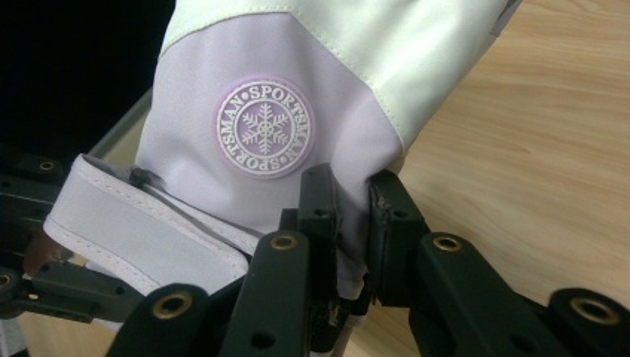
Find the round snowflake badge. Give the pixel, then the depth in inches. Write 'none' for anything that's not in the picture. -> (265,128), 4 inches
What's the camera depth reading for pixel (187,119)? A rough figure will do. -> Roughly 4 inches.
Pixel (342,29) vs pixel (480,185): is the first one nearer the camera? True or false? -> True.
